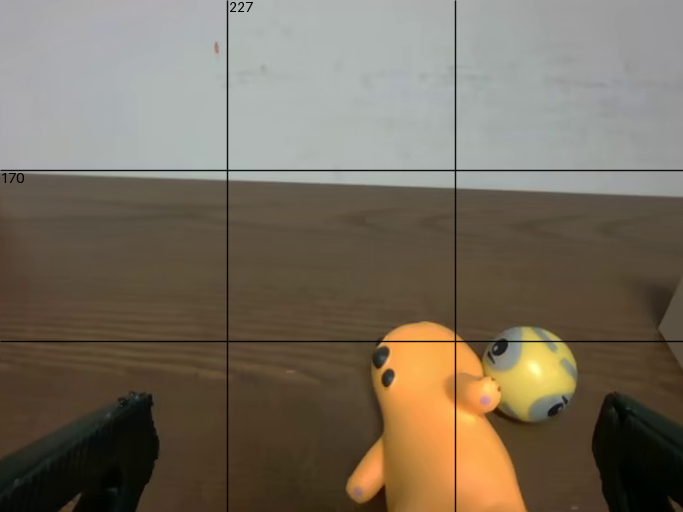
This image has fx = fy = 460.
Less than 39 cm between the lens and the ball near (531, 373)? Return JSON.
{"result": true}
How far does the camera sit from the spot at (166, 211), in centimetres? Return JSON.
{"result_cm": 55.3}
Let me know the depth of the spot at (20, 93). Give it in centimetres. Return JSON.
{"result_cm": 59.3}
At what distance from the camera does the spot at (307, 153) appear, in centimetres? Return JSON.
{"result_cm": 60.5}
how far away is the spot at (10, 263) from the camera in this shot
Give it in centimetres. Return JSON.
{"result_cm": 45.8}
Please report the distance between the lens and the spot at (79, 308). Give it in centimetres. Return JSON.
{"result_cm": 39.7}
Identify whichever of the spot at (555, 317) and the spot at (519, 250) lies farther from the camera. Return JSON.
{"result": "spot at (519, 250)"}
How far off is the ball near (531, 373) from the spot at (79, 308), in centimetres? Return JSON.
{"result_cm": 35.6}
